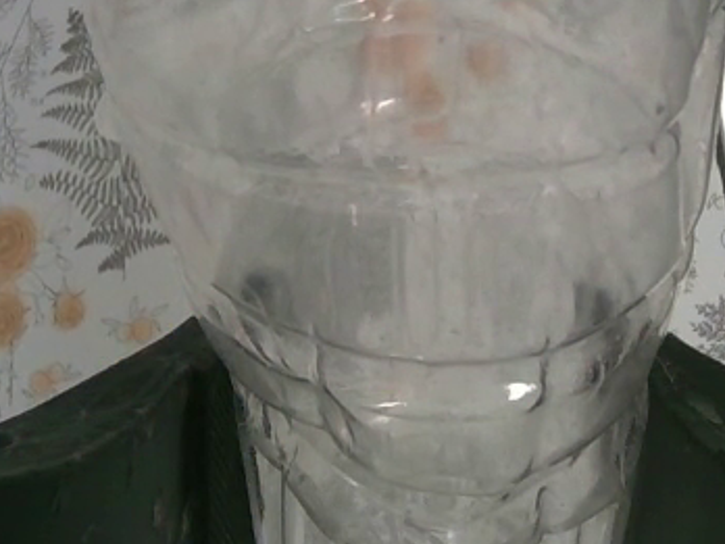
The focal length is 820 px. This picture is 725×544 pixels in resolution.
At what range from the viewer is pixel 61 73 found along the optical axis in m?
0.464

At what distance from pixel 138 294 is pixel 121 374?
338 millimetres

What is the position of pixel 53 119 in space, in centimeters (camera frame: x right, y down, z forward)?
(-17.2, -8.5, 46.0)

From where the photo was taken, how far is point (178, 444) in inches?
3.71

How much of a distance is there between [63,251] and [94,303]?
35 millimetres

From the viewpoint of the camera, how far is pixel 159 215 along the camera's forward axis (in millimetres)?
434

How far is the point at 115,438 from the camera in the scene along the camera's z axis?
0.081m

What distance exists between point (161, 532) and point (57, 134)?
411 millimetres

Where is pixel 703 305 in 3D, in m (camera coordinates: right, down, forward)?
(0.151, 0.015, 0.353)

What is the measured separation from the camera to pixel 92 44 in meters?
0.460

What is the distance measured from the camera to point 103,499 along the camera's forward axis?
0.074 meters

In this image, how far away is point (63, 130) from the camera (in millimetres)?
457

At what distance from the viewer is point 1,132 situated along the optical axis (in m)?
0.468

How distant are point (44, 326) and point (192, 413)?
0.369 m

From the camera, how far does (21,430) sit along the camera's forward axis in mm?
86

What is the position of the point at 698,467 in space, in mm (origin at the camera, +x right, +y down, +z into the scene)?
(33, 19, 78)
